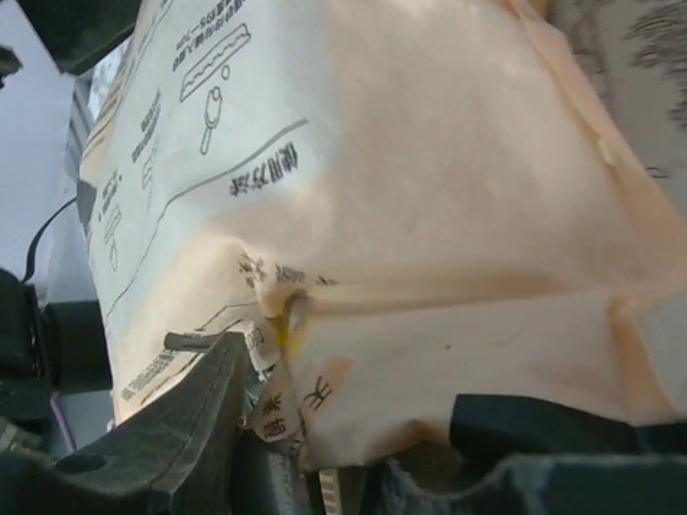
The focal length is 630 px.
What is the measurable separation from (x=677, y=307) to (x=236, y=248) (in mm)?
99

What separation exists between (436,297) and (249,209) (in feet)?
0.129

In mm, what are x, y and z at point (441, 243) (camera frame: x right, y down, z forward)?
(15, -2, 98)

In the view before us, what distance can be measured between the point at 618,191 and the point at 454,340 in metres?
0.032

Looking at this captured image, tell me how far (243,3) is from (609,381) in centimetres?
9.2

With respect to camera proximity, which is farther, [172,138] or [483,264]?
[172,138]

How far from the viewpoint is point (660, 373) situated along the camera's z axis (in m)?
0.149

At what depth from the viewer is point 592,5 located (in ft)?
0.528

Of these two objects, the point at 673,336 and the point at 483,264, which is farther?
the point at 673,336

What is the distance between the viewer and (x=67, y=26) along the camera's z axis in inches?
9.89

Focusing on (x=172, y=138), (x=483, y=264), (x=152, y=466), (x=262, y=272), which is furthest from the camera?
(x=172, y=138)

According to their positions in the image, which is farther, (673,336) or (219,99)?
(673,336)

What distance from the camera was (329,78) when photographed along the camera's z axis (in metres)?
0.105

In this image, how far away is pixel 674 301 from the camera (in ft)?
0.480

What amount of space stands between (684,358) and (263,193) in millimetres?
101

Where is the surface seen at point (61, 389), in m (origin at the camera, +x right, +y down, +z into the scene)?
(-0.179, 0.084, 0.380)

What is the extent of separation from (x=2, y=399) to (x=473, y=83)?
0.349 metres

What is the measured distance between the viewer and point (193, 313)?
14.1cm

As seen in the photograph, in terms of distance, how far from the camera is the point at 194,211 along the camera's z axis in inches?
5.15

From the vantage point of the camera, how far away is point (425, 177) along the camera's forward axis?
0.328ft

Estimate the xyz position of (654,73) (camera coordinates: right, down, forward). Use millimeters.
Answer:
(70, -42, 149)

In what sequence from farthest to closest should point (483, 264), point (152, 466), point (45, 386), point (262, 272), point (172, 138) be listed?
1. point (45, 386)
2. point (172, 138)
3. point (262, 272)
4. point (483, 264)
5. point (152, 466)

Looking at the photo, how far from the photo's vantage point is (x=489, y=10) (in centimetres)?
9.8
